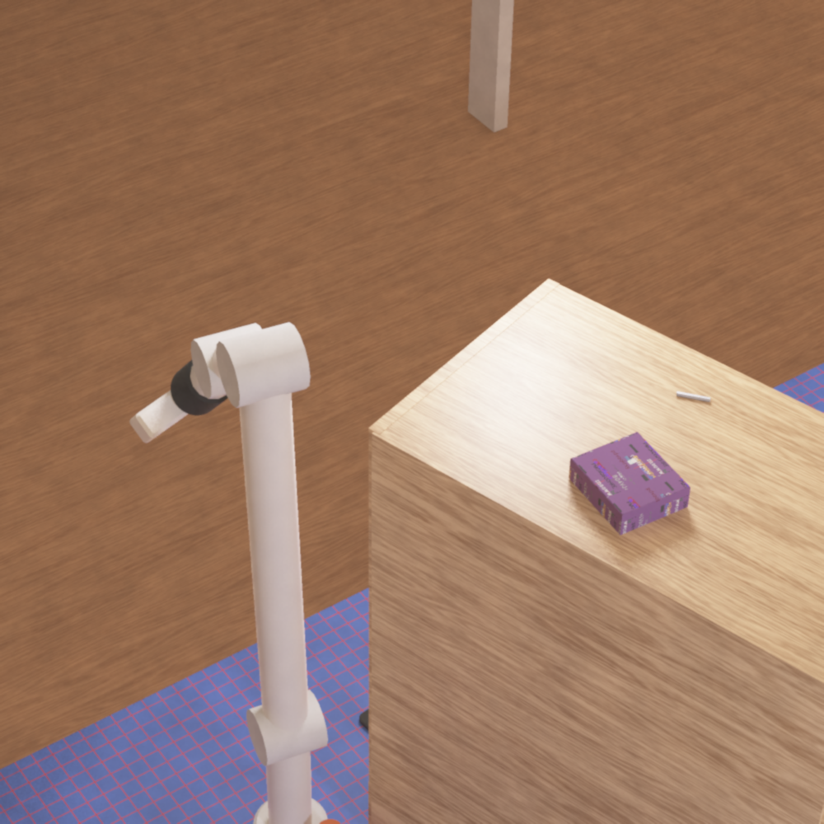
Depth to the point at (x=423, y=359), please.
(A) 2.28 m
(B) 13.79 m
(C) 7.57 m
(D) 4.16 m
Answer:
(D) 4.16 m
What's the z-distance of the box located at (x=629, y=483) from the camera?
(A) 1.36 m
(B) 1.96 m
Answer:
(B) 1.96 m
What distance separates the point at (x=290, y=808) from the camera?
(A) 5.16 m
(B) 2.38 m
Answer:
(B) 2.38 m
Okay, the point at (x=662, y=445) versus the point at (x=288, y=820): which one's closer to the camera?
(A) the point at (x=662, y=445)
(B) the point at (x=288, y=820)
Answer:
(A) the point at (x=662, y=445)
Give the range difference of the point at (x=451, y=120) relative to the point at (x=410, y=808).
(A) 1.69 m
(B) 3.38 m
(C) 1.19 m
(D) 2.39 m
Answer:
(D) 2.39 m
Where along the depth axis is the point at (x=695, y=269), counting from the camera?
(A) 6.28 m
(B) 9.01 m
(C) 4.37 m
Answer:
(C) 4.37 m
